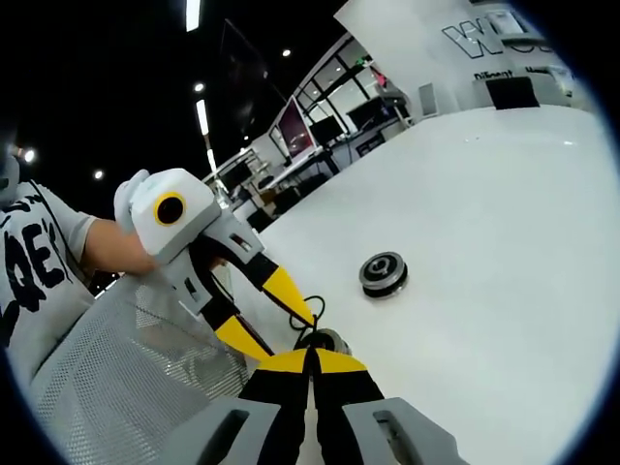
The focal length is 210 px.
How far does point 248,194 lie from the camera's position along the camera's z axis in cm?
364.7

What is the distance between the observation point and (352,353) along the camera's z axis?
13.7 cm

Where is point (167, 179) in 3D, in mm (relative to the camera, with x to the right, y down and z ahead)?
(-108, -50, 119)

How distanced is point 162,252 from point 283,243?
0.293 metres

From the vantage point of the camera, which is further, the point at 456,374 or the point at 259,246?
the point at 259,246

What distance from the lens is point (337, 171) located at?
846 mm

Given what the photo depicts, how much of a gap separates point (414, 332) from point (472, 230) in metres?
0.118

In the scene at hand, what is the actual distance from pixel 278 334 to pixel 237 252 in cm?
10.3

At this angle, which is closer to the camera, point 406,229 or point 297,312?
point 297,312

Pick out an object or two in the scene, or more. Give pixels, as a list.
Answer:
- white short-sleeved T-shirt [34, 257]

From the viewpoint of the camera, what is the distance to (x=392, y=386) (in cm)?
9.9

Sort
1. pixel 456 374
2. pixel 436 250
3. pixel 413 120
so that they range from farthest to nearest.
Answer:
pixel 413 120 → pixel 436 250 → pixel 456 374

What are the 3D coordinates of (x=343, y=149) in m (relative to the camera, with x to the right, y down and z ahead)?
(0.334, -1.035, 1.990)

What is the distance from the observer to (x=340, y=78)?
283.9cm

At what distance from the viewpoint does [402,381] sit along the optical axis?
0.320ft

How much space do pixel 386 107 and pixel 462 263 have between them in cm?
262.2

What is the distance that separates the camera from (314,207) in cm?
50.6

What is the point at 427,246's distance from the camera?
0.178m
